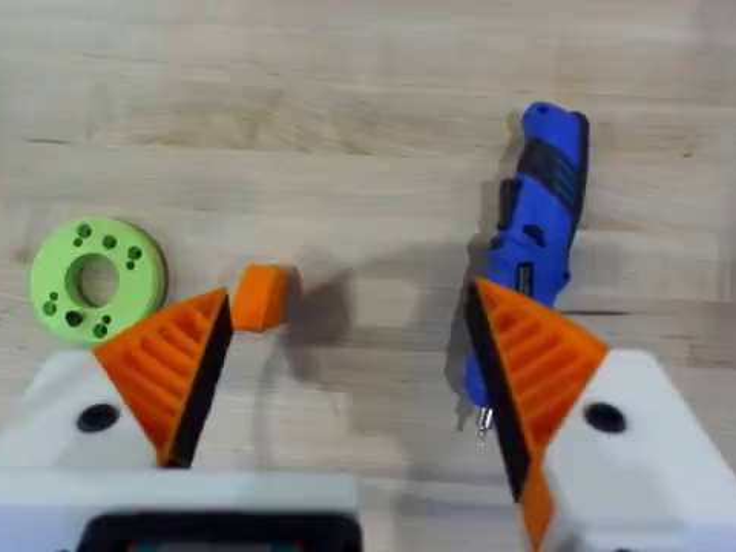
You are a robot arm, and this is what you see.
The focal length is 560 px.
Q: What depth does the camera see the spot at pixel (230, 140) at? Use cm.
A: The camera is 39.9 centimeters from the spot at pixel (230, 140).
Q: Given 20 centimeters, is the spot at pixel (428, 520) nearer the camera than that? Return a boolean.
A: False
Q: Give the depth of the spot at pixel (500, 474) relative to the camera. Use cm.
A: Close to 39.5 centimeters.
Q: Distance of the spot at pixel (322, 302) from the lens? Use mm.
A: 396 millimeters or so.
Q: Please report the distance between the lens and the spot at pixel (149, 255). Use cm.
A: About 37.4 centimeters.
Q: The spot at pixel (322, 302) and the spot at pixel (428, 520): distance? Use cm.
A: roughly 16.7 centimeters
